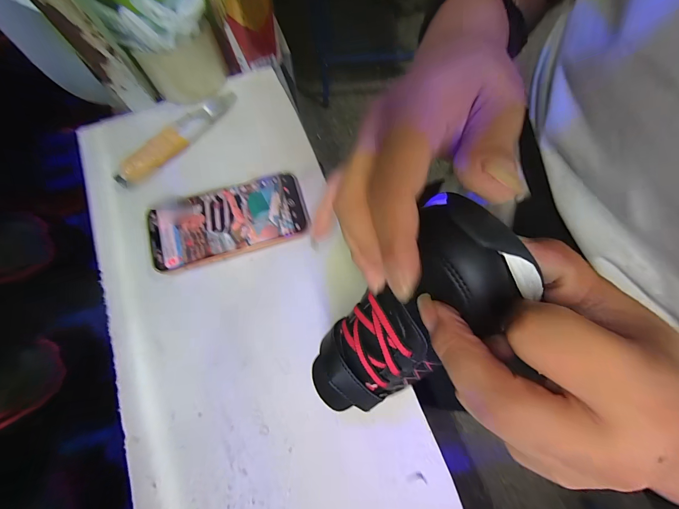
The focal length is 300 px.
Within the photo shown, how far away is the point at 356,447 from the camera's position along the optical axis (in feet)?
0.909

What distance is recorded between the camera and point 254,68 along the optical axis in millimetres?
392

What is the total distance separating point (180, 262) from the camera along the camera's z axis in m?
0.308

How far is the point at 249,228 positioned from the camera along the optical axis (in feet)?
1.051

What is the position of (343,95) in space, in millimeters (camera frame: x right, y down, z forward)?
(19, -763, 1446)

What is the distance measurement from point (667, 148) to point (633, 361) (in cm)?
12.1

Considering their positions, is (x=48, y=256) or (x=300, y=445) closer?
(x=300, y=445)

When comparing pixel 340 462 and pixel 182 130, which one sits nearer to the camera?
pixel 340 462

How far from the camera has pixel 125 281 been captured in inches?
12.26

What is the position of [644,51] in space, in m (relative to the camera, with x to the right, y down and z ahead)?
(0.146, -0.097, 0.144)

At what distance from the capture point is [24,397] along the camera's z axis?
0.290 metres

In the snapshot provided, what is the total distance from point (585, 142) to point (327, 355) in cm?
21.2

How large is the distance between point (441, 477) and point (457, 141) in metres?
0.280

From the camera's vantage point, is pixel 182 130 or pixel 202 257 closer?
pixel 202 257

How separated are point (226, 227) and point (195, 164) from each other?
0.091 meters

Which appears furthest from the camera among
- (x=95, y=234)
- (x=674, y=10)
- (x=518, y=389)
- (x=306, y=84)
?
(x=306, y=84)

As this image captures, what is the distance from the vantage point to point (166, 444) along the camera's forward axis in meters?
0.275

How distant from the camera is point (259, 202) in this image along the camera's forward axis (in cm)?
32.9

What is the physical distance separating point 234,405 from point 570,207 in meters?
0.328

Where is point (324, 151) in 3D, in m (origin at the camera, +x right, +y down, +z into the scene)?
(-0.062, -0.441, 1.286)

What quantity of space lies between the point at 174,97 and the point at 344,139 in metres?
1.008

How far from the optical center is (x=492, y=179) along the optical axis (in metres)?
0.112

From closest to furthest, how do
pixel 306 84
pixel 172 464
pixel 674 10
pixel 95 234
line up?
1. pixel 674 10
2. pixel 172 464
3. pixel 95 234
4. pixel 306 84
